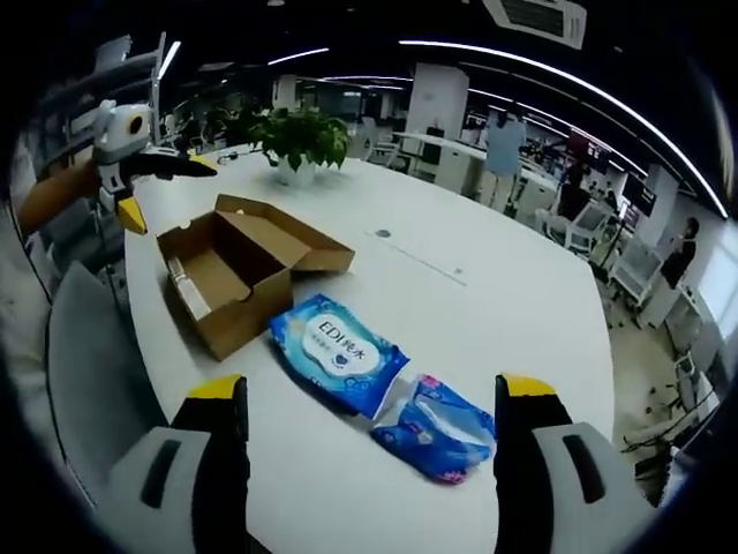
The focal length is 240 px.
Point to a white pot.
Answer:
[296, 174]

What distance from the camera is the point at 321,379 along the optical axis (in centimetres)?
26.6

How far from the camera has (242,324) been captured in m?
0.296

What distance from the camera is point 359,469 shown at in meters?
0.210

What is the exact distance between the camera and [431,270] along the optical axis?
52.1 cm

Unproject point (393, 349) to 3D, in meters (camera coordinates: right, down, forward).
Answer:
(0.031, 0.100, 0.307)

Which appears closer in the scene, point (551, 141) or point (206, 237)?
point (206, 237)

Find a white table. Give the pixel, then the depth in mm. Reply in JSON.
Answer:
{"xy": [507, 304], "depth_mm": 462}

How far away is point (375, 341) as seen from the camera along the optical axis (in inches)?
12.54

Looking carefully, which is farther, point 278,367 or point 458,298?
point 458,298

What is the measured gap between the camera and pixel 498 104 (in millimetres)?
4236

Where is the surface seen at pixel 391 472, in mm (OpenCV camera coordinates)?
(24, 229, 209)

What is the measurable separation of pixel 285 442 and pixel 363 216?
59.1 centimetres

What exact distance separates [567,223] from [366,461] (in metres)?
2.530

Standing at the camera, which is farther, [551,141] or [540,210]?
[551,141]

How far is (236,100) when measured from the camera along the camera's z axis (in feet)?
13.624

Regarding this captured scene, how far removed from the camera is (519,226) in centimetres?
83.3

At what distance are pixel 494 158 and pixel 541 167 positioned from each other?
345.7 cm

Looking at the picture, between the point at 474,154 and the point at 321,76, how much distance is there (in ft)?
16.440
